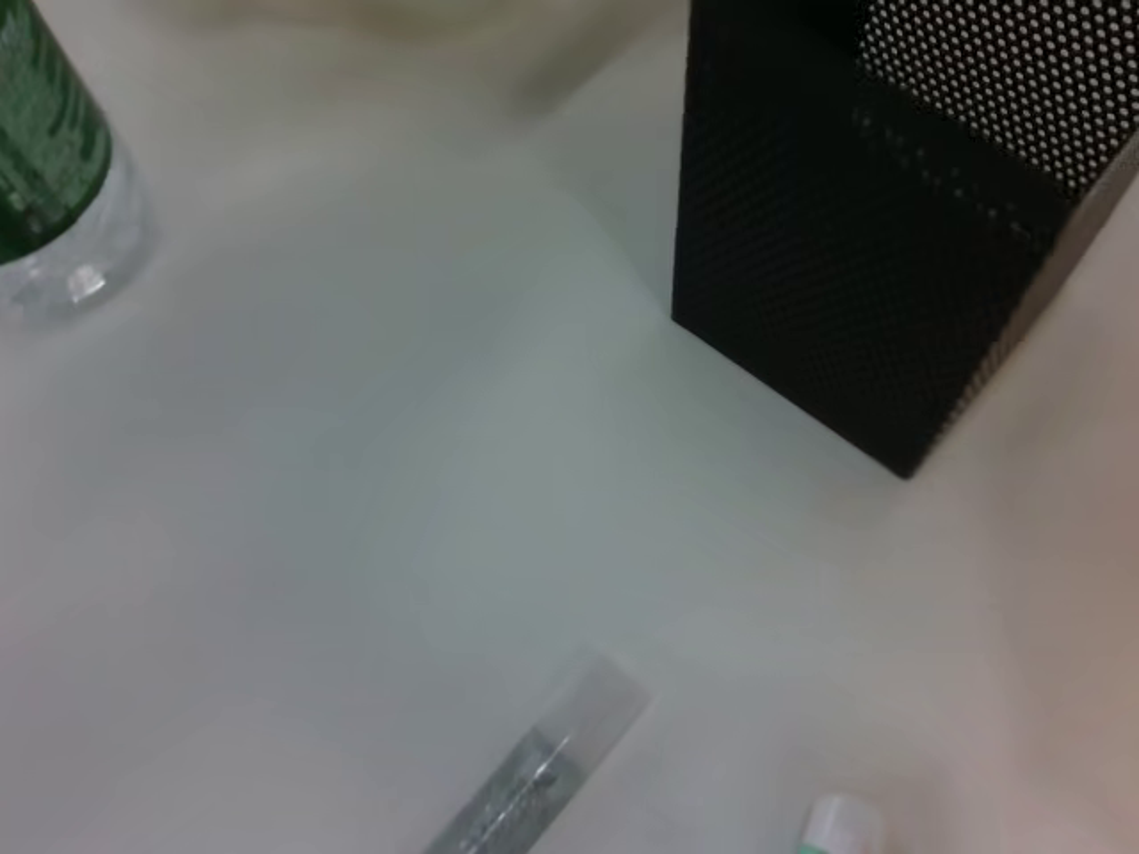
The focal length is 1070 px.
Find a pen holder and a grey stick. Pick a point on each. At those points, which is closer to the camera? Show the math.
Pen holder: pixel (874, 269), depth: about 20.4 cm
Grey stick: pixel (534, 765), depth: about 22.8 cm
Comparison: 20.4 < 22.8
Answer: pen holder
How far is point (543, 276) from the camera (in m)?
0.28
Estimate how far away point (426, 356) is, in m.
0.27
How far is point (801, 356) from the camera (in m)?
0.24
